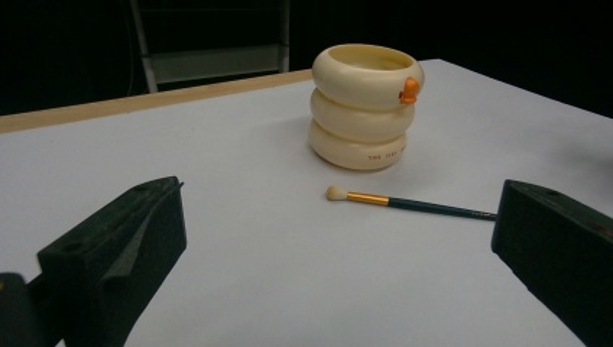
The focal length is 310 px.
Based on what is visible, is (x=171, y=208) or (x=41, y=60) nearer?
(x=171, y=208)

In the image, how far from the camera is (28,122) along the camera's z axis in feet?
1.260

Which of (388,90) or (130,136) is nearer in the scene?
(388,90)

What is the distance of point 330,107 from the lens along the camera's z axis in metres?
0.283

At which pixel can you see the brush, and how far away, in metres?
[405, 203], 0.271 metres

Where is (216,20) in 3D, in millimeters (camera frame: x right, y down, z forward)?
(-458, -772, 1576)

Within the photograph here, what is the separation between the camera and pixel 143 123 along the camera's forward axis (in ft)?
1.199

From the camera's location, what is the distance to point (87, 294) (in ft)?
0.171

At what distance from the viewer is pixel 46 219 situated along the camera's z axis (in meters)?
0.235

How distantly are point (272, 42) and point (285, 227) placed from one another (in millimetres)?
1733

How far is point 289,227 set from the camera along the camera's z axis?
0.809 feet

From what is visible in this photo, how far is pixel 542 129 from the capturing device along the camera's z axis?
0.418 meters

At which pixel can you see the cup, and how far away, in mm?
(365, 104), 265 mm

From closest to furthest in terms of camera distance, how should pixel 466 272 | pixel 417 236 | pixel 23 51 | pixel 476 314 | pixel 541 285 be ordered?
1. pixel 541 285
2. pixel 476 314
3. pixel 466 272
4. pixel 417 236
5. pixel 23 51

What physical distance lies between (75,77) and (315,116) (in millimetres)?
1462

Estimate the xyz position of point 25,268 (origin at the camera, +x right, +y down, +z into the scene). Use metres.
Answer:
(-0.181, 0.061, 0.201)

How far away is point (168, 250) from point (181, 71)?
173.6cm

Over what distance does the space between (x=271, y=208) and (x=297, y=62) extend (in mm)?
1941

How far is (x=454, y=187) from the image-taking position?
301mm
